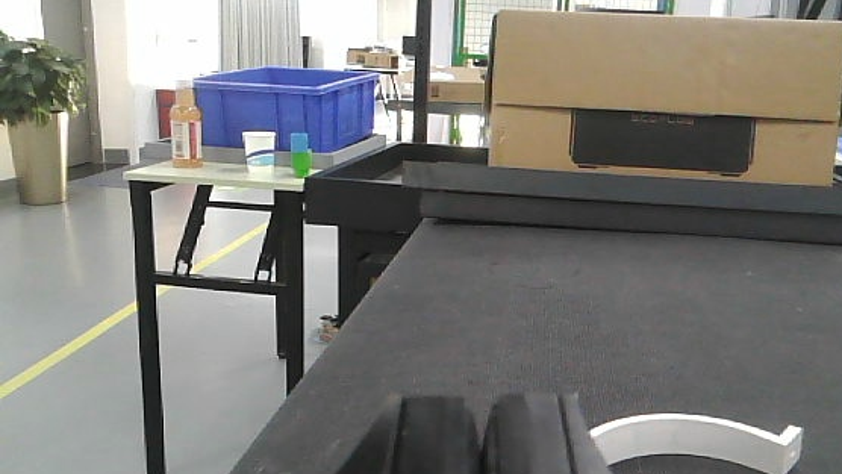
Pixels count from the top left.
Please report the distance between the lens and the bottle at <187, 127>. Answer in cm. It's about 178 centimetres away.
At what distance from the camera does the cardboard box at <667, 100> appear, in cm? Around 107 centimetres.
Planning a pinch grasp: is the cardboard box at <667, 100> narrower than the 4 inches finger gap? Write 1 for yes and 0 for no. 0
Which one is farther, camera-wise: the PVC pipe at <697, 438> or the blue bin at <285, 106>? Farther: the blue bin
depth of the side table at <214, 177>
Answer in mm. Approximately 1708 millimetres.
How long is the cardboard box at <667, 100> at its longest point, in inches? It measures roughly 19 inches.
